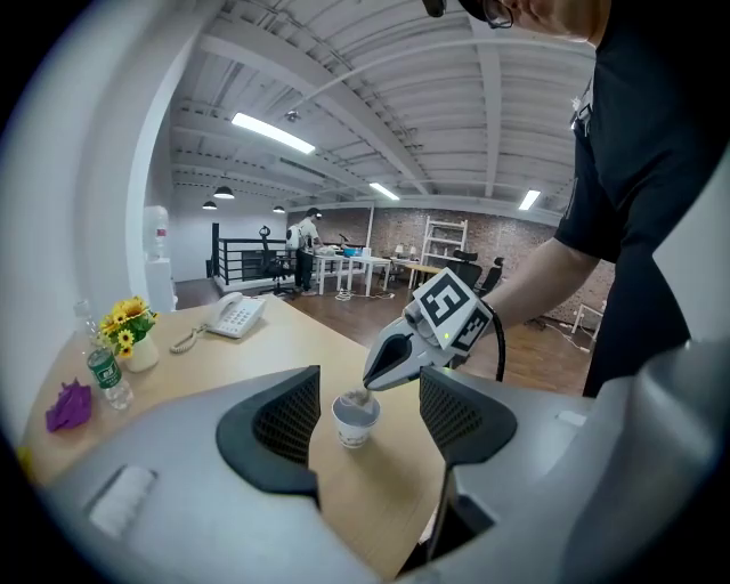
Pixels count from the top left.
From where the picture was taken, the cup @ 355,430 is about 0.21 metres away.
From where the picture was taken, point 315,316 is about 2.48 metres away.
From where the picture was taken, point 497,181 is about 2.88 metres away.
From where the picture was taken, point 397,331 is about 0.25 metres away.
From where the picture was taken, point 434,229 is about 4.57 metres away.
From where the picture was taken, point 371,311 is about 2.90 metres away.
